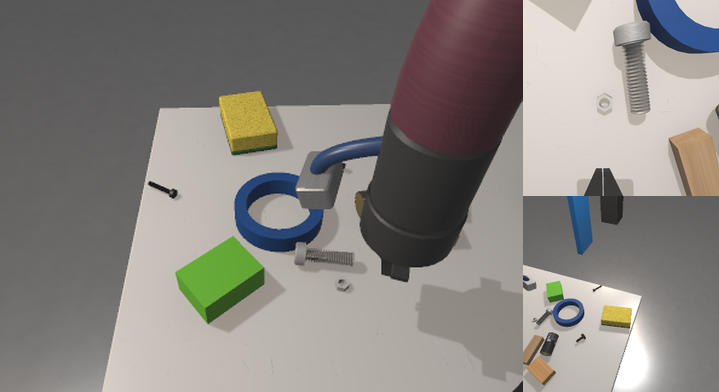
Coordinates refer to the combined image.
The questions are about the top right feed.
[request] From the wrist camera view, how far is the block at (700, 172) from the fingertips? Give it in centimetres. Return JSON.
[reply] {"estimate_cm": 8.8}
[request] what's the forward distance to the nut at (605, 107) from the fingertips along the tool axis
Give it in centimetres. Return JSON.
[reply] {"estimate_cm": 4.1}
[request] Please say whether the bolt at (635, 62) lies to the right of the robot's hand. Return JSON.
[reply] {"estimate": true}
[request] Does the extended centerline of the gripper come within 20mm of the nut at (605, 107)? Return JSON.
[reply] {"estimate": false}
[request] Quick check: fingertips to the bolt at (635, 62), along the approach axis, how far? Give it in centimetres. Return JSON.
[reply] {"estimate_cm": 2.9}
